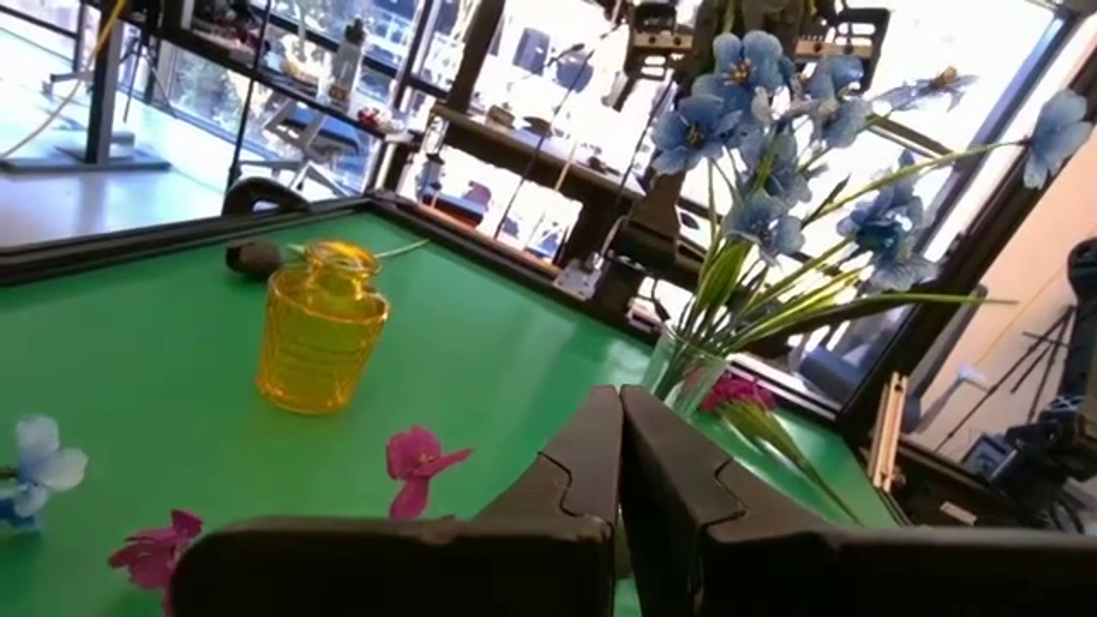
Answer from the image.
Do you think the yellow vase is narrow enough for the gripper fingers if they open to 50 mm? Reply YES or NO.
NO

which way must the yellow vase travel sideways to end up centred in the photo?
right

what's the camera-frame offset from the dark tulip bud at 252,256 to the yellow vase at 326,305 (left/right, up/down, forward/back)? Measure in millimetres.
117 mm to the right / 44 mm down / 133 mm back

